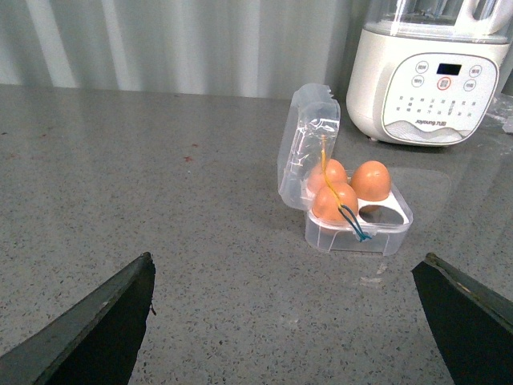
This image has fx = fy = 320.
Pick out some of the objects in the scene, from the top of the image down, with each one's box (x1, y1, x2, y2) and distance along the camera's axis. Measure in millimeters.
white blender: [346, 0, 513, 146], 453 mm
clear plastic egg carton: [277, 84, 413, 255], 242 mm
clear plastic bag: [487, 94, 513, 133], 659 mm
brown egg: [307, 159, 347, 194], 326 mm
brown egg: [350, 160, 391, 201], 329 mm
brown egg: [312, 182, 358, 222], 293 mm

